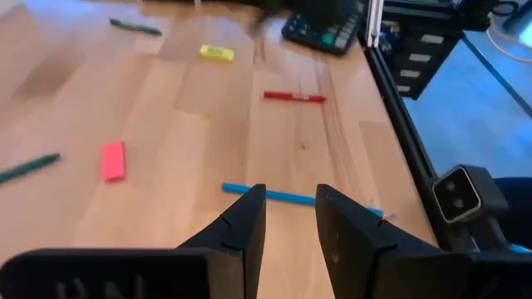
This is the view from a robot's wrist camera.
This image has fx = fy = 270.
<question>What distance lies between the blue pencil at (233,188) and the tips of the gripper? No need to be exact.</question>
<answer>About 163 millimeters</answer>
<question>How far do the arm's fingertips sit from the pink eraser at (113,163)? No need to be exact.</question>
<answer>About 229 millimeters</answer>
